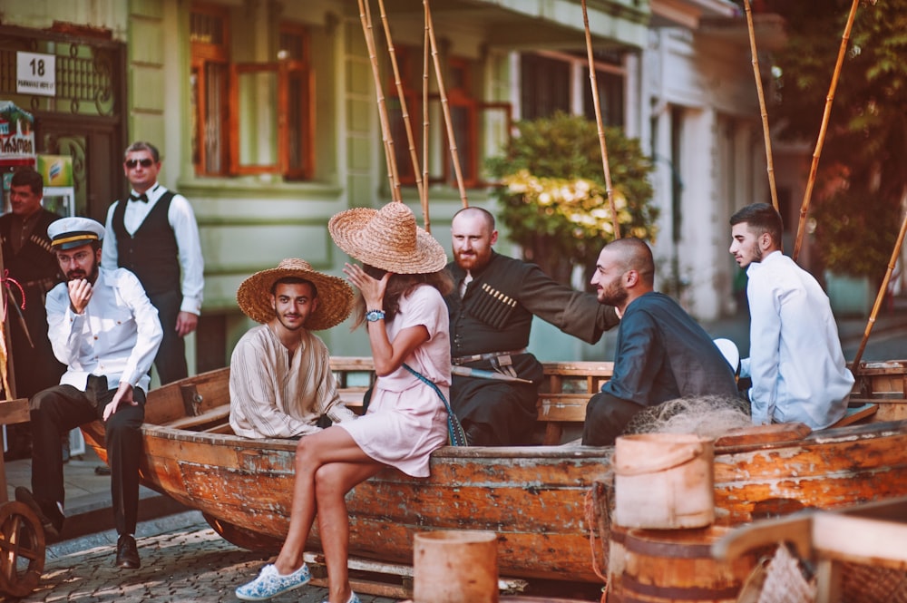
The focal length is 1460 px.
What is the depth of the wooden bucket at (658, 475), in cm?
448.0
